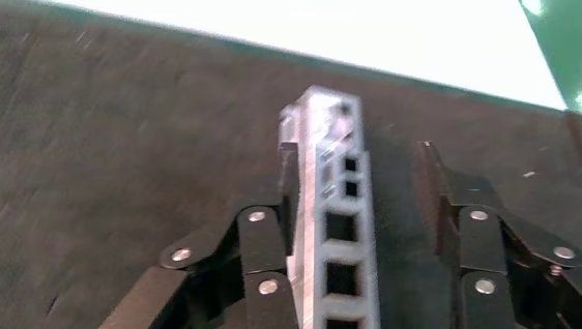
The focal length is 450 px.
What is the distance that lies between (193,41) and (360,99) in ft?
0.30

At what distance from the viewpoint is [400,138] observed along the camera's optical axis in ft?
0.78

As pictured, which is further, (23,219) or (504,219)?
(23,219)

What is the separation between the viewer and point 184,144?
19.6 cm

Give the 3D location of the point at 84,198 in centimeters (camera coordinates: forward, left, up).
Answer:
(17.2, 7.5, -1.2)

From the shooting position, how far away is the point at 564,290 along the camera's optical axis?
0.09 metres

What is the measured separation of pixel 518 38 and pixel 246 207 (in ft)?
1.65

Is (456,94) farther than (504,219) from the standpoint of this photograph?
Yes

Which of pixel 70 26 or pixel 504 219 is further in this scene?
pixel 70 26

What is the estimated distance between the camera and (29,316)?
14.9 centimetres

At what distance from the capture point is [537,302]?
0.344 feet

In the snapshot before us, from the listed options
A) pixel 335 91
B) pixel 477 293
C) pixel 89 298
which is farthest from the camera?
pixel 335 91

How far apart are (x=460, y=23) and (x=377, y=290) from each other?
39.0 centimetres

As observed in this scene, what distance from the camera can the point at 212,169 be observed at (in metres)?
0.20

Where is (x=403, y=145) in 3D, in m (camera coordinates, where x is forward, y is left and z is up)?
(0.237, -0.060, 0.010)

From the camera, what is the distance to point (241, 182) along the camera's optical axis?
19.6cm

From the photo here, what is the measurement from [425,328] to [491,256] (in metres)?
0.10

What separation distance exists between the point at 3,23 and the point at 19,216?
8.9 centimetres

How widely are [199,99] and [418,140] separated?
11.8 cm

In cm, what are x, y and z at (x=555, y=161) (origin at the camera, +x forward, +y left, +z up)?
(26.9, -16.7, 0.2)

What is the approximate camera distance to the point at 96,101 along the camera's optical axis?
0.632 ft

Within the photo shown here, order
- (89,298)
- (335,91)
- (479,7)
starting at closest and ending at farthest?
(89,298) < (335,91) < (479,7)

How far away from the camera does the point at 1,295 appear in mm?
150
